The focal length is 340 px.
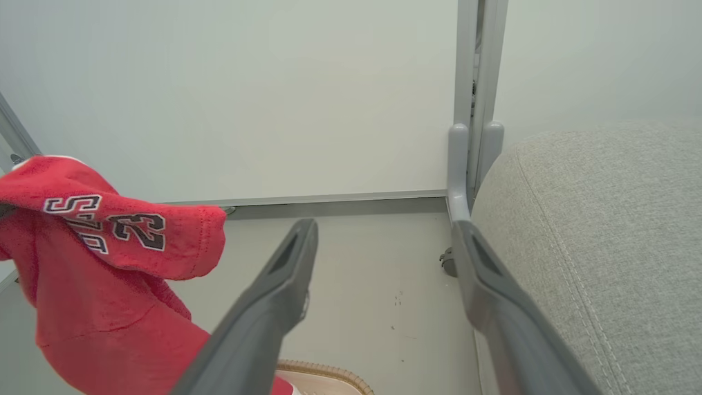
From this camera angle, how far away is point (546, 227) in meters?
0.29

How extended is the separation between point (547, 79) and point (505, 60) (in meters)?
0.09

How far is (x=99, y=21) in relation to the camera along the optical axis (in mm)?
674

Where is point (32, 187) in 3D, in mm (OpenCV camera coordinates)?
(-191, -6, 208)

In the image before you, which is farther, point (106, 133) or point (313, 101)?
point (106, 133)

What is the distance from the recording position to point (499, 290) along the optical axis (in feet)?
0.24

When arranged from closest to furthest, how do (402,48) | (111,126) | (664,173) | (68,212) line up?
(68,212)
(664,173)
(402,48)
(111,126)

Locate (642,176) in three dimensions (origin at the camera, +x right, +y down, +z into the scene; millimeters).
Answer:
(258, -20, 277)

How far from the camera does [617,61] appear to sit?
0.59m

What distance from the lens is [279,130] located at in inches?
29.79

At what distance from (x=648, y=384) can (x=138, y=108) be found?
919 millimetres

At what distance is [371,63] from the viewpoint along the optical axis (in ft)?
2.15

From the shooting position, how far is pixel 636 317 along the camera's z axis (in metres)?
0.19

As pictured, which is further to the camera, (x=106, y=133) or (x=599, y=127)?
(x=106, y=133)

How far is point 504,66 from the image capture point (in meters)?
0.62

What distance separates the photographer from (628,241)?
0.23 metres

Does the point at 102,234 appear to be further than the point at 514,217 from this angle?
No

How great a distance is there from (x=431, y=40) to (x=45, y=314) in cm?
63.9

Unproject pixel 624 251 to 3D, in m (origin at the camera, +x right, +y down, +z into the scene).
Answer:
(0.201, 0.039, 0.227)

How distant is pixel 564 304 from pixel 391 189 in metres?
0.59

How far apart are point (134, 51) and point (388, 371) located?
0.77m

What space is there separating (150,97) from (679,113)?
1.08 m

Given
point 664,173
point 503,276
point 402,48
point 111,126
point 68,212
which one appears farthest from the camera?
point 111,126
